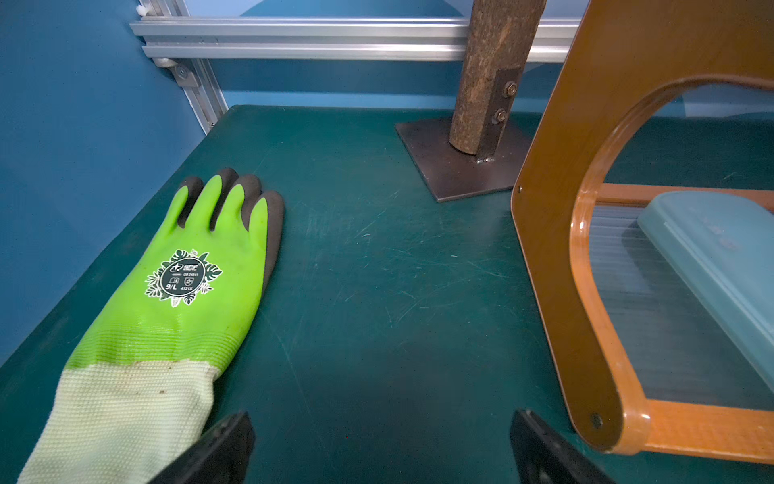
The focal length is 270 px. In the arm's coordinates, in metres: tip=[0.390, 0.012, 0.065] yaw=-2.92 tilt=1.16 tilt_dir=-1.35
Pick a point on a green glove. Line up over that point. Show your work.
Green glove: pixel (162, 340)
Spot straight below the gripper: (385, 438)
Offset right in the image ≈ -0.136 m
Offset up in the image ≈ 0.047 m
Image right, in the arm's axes = (cos(yaw), sin(yaw)) = (cos(-2.92), sin(-2.92)) = (-0.976, -0.220)
Image up, in the arm's axes = (-sin(yaw), cos(yaw)) = (0.220, -0.976)
Move = offset right · image right + offset up · image up = -0.136 · (-0.976, -0.220) + 0.047 · (0.220, -0.976) = (0.143, -0.016) m
Target = tip + move = (0.390, 0.012) + (0.143, -0.016) = (0.533, -0.004) m
Length of the move = √(0.143² + (-0.016)²) = 0.144 m
Lined up before moving (within 0.02 m)? 0.144 ≥ 0.02, so no
